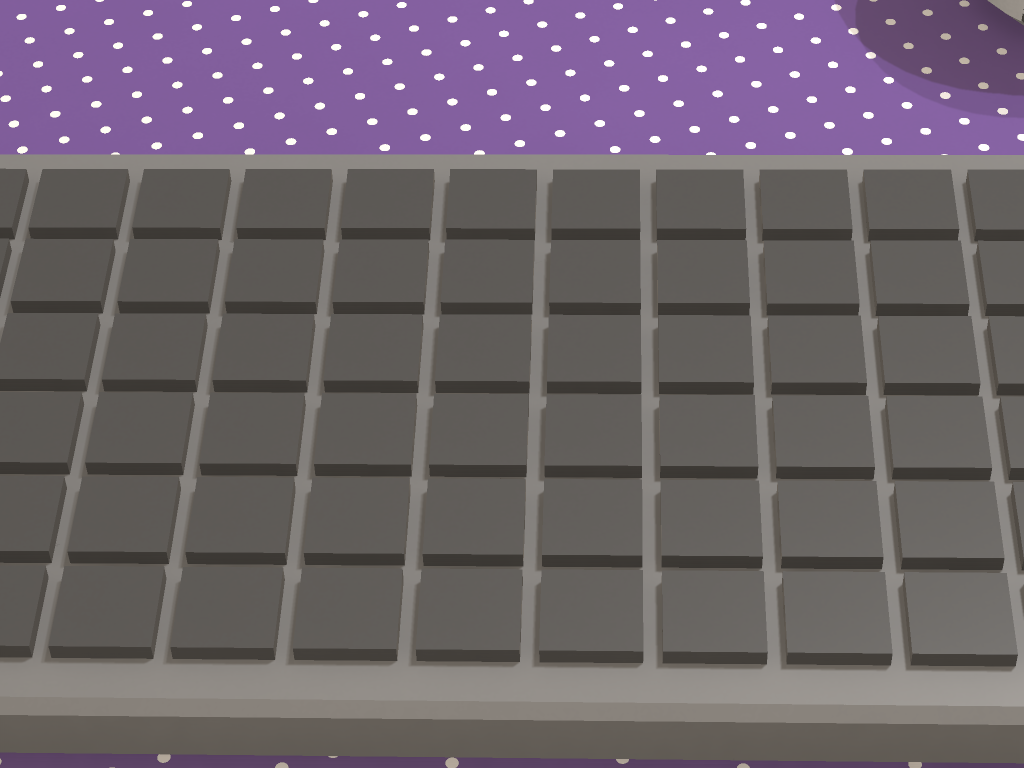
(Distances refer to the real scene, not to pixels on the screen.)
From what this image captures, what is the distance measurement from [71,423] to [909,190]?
156mm

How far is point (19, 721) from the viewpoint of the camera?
1.246 feet

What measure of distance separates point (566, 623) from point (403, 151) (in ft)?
0.445

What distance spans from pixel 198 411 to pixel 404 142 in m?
0.092

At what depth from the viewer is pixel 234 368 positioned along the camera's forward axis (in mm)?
422

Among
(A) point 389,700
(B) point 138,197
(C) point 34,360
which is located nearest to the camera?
(A) point 389,700

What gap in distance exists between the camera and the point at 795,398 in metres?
0.413

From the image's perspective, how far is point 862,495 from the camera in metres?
0.398

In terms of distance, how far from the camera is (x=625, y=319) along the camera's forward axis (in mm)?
427

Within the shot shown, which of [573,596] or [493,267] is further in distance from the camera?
[493,267]

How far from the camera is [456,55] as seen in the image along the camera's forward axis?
1.657 ft

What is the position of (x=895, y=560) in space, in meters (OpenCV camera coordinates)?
(0.061, 0.028, 0.393)

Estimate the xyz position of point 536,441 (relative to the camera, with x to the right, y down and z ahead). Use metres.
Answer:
(0.004, 0.010, 0.412)

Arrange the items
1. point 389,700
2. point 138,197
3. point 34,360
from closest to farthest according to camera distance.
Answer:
1. point 389,700
2. point 34,360
3. point 138,197

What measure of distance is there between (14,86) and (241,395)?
119 millimetres

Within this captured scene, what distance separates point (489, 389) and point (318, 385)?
0.029 m

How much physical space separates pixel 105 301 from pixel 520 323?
0.245 feet

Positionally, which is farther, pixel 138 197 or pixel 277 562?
pixel 138 197

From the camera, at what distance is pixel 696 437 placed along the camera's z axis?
408 mm

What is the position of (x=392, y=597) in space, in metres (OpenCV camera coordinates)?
(-0.019, 0.033, 0.386)

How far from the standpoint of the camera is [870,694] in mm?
375

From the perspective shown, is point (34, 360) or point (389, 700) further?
point (34, 360)

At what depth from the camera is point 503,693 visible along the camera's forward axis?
0.377 m
